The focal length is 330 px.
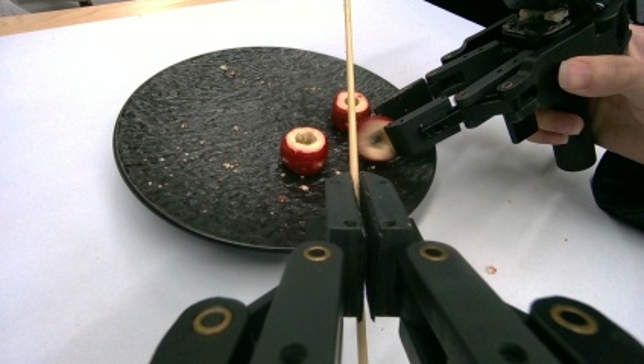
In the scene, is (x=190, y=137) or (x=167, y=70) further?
(x=167, y=70)

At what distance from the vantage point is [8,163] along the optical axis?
198 mm

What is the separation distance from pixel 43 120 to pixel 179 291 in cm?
17.2

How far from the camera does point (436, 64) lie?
370mm

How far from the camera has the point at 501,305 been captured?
2.17 inches

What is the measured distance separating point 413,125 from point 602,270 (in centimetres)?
14.9

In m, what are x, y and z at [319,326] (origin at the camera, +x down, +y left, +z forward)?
(0.023, 0.000, 0.052)

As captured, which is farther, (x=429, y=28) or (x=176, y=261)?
(x=429, y=28)

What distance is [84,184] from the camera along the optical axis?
0.195 m

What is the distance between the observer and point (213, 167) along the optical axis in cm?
20.1

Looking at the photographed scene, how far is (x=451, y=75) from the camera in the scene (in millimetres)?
228

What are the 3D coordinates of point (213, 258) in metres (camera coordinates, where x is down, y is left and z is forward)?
(0.040, 0.057, 0.174)

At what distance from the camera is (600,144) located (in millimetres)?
229

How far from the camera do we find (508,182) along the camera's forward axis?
0.813ft

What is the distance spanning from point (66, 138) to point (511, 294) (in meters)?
0.294

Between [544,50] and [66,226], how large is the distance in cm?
27.8

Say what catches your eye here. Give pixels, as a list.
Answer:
- thin wooden stick [350, 84]

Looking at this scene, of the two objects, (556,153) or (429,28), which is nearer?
(556,153)
